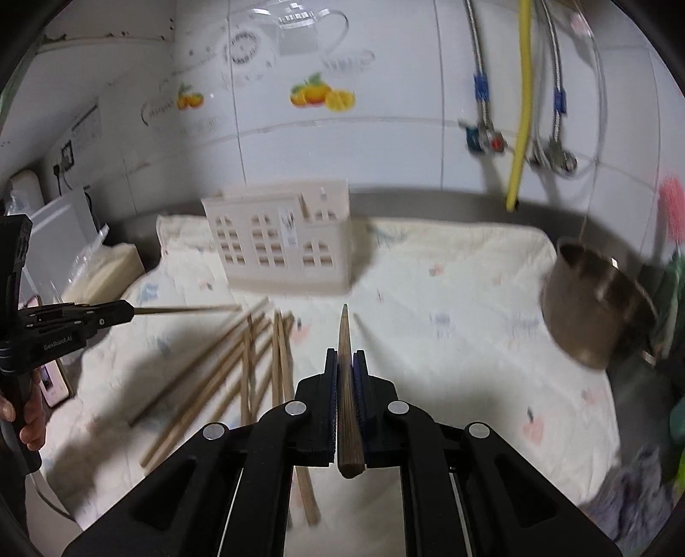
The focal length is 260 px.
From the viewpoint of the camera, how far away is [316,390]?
8.4 cm

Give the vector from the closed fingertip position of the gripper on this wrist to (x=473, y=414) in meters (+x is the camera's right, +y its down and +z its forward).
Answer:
(0.110, 0.067, 0.057)

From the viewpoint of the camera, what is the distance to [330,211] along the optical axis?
1.048 ft

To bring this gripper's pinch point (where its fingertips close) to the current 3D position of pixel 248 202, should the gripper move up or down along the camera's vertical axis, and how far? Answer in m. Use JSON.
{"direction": "up", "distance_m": 0.135}

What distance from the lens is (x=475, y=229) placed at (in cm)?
35.4

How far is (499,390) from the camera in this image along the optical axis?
0.200 m

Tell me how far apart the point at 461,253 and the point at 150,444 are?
1.494 ft

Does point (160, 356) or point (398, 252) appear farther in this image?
point (398, 252)

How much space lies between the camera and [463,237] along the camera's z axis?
0.359 meters

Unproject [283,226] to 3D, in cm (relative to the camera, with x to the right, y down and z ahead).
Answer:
(-6.5, -7.3, 28.2)

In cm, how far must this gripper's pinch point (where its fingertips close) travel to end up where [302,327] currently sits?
16.7

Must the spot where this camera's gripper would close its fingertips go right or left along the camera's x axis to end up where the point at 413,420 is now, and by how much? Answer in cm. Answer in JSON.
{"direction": "right", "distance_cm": 1.9}

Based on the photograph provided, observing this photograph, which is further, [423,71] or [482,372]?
[423,71]

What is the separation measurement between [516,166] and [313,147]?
31.1cm

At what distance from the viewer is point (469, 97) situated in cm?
26.6

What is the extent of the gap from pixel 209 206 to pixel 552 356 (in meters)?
0.440

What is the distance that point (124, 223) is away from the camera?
0.442 meters

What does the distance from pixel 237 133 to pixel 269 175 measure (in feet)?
0.304

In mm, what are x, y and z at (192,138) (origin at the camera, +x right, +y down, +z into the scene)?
(-259, -266, 347)

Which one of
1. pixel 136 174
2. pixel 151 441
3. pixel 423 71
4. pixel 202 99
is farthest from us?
pixel 136 174

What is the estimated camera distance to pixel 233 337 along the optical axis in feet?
0.927

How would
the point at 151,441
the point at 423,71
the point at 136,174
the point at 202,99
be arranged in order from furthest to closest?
1. the point at 136,174
2. the point at 202,99
3. the point at 423,71
4. the point at 151,441

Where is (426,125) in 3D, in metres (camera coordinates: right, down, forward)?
(0.120, -0.235, 0.306)

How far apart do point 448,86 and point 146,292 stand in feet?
1.841

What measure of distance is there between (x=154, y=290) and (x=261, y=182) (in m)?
0.252

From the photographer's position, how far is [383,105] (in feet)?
0.979
